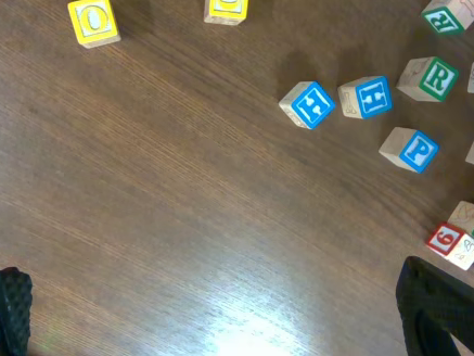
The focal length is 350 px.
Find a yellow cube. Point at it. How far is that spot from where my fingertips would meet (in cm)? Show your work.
Where the fingertips would meet: pixel (199, 285), depth ≈ 9.5 cm
Yellow cube: pixel (92, 18), depth ≈ 26.3 cm
Ahead = object depth − fingertip depth = 26.3 − 9.5 = 16.8 cm
Right of the fingertips ≈ -8.2 cm
Down from the fingertips ≈ -14.0 cm
Straight-line distance = √(ahead² + right² + down²) = √(16.8² + (-8.2)² + (-14.0)²) = 23.4 cm
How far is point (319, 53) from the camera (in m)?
0.322
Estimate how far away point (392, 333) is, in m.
0.394
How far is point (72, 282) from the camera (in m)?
0.333
